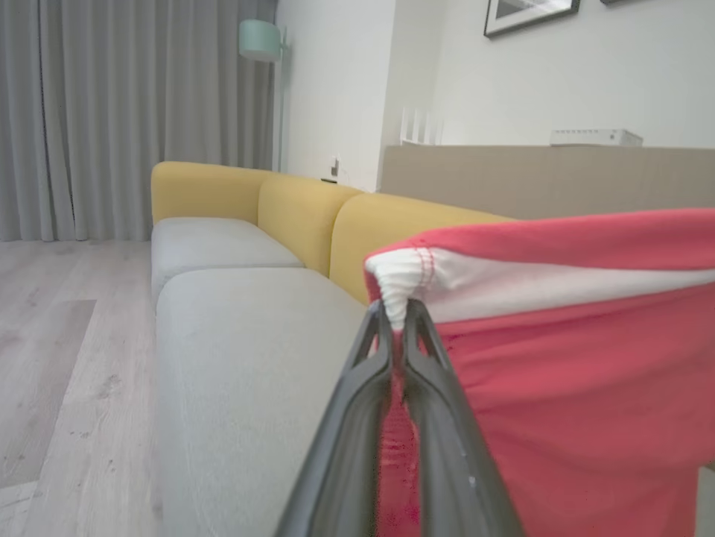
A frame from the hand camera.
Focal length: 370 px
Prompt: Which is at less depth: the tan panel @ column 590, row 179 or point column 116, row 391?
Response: The tan panel @ column 590, row 179.

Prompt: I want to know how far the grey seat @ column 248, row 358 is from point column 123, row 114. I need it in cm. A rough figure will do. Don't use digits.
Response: Two hundred eighty-six centimetres.

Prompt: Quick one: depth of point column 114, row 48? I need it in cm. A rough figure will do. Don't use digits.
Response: Two hundred seventy centimetres.

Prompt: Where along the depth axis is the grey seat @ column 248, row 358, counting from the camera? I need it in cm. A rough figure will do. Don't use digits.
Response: Seventy-five centimetres.

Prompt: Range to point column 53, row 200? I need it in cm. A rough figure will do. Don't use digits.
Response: Two hundred seventy-eight centimetres.

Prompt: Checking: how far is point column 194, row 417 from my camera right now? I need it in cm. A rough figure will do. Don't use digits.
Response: Sixty centimetres.

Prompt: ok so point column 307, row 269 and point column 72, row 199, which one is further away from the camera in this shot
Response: Point column 72, row 199.

